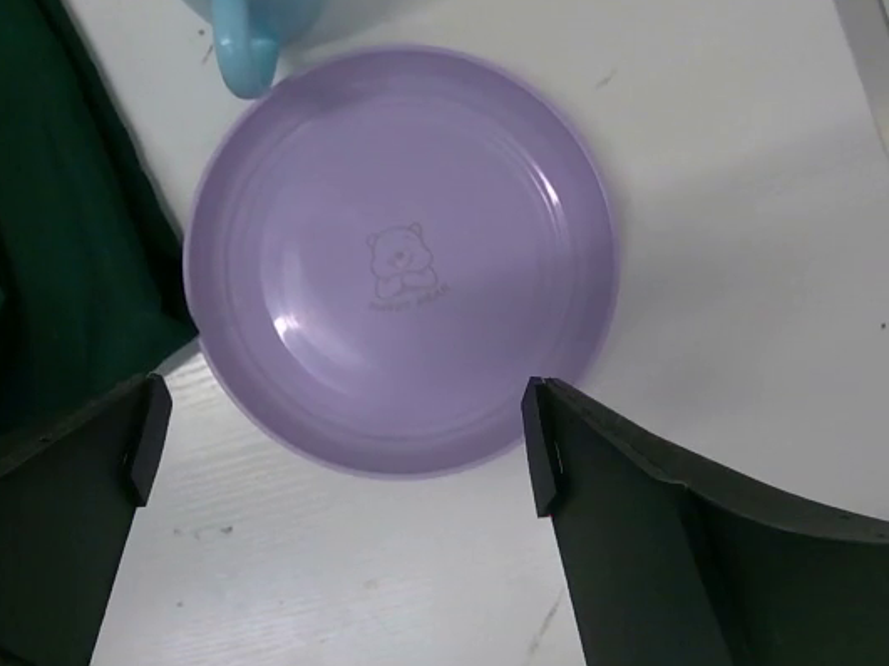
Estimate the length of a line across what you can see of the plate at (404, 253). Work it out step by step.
Actual span ≈ 19.9 cm
Edges: (249, 416), (547, 103)
Span in pixels = √((547 − 249)² + (416 − 103)²) = 432 px
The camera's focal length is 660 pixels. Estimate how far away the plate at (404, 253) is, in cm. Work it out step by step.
Distance from the camera = focal length × actual span ÷ span in pixels = 660 × 19.9 ÷ 432 = 30.4 cm
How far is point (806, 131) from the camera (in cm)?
31.1
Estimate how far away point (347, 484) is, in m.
0.329
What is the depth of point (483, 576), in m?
0.325
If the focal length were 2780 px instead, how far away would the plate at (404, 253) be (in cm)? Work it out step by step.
Distance from the camera = focal length × actual span ÷ span in pixels = 2780 × 19.9 ÷ 432 = 128.1 cm
